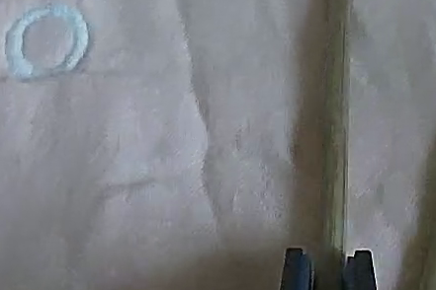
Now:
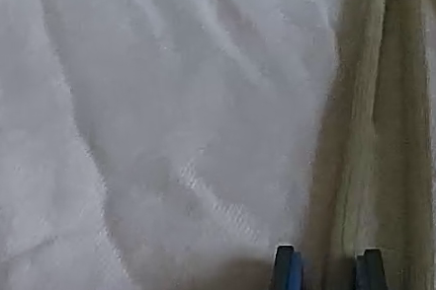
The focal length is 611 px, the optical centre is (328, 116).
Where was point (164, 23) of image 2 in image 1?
[288, 12]
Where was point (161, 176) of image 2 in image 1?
[263, 146]
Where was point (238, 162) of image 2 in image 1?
[335, 149]
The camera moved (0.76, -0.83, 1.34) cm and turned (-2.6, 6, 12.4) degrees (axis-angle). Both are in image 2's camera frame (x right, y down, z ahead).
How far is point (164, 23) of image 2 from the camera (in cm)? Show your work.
Match in image 1: (288, 12)
Lens distortion: too large to triangulate
Depth: about 16.8 cm
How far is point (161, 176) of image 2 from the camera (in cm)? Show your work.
Match in image 1: (263, 146)
Lens distortion: too large to triangulate
Depth: about 13.8 cm
